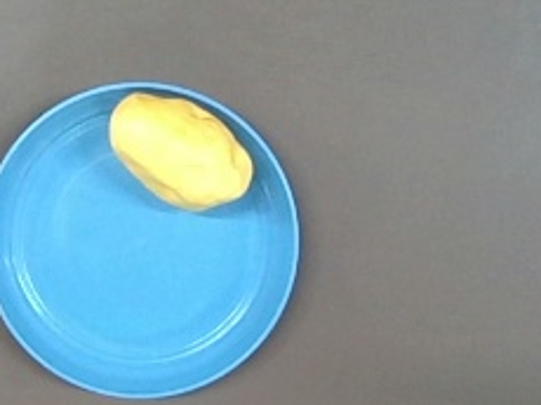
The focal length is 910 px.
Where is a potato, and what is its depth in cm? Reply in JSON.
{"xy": [182, 147], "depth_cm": 53.5}
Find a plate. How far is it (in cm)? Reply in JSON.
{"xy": [135, 288], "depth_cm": 59.7}
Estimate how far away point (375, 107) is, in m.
0.57
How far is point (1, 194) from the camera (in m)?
0.57
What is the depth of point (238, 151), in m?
0.55
